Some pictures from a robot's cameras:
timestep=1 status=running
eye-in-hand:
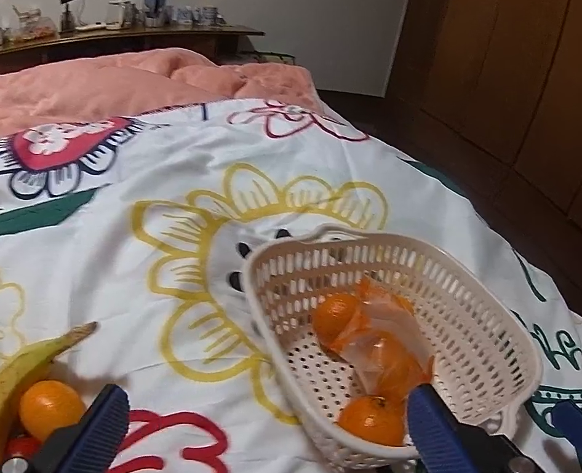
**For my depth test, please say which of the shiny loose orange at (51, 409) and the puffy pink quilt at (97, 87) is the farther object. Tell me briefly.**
Looks like the puffy pink quilt.

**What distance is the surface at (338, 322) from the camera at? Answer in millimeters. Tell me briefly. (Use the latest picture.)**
247 millimeters or so.

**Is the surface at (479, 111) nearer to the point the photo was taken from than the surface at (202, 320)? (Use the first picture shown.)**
no

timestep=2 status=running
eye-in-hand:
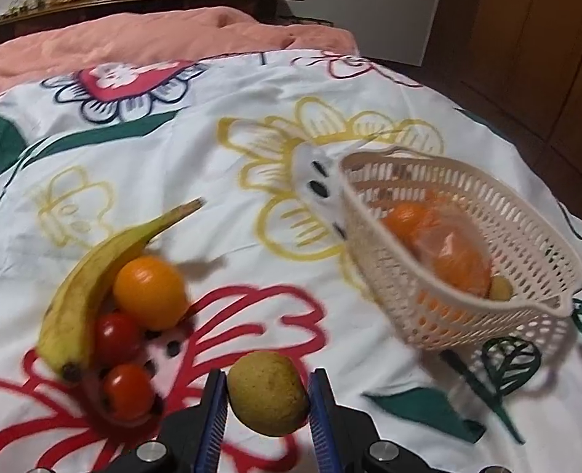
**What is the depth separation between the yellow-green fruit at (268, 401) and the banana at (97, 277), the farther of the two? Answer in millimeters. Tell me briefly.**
Something like 84 millimeters.

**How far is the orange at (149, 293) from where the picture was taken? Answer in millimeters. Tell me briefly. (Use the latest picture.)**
Looks like 188 millimeters.

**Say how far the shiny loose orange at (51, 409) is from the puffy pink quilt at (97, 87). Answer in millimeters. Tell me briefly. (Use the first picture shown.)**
It comes to 627 millimeters.

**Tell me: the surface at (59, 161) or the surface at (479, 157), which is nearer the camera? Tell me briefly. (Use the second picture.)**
The surface at (59, 161) is nearer the lens.

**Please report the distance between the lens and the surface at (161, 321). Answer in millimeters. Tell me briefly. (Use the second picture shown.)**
It's 190 millimeters away.

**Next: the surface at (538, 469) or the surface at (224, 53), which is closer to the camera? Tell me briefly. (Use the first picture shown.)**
Going with the surface at (538, 469).

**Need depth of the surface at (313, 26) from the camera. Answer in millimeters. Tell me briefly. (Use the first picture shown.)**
The depth is 2666 millimeters.

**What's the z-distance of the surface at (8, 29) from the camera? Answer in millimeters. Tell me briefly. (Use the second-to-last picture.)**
Looks like 1628 millimeters.

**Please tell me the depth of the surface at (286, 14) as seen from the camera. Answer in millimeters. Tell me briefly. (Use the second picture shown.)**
Looks like 2508 millimeters.

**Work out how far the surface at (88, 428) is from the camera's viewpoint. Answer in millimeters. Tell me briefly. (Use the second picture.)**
I'd estimate 146 millimeters.

